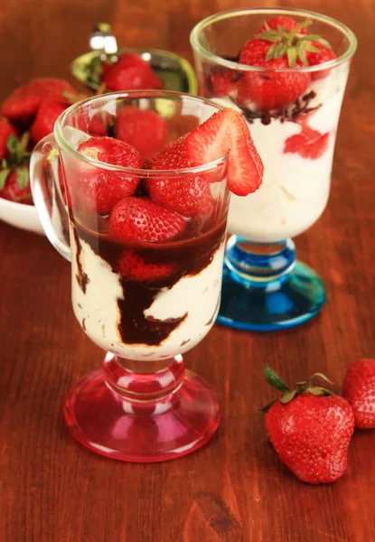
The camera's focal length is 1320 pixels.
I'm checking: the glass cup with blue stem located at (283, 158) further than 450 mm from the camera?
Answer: Yes
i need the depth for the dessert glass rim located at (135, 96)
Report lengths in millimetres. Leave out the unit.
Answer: 567
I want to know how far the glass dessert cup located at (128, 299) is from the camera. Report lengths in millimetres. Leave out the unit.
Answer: 534
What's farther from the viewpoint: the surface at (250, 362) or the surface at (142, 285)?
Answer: surface at (250, 362)
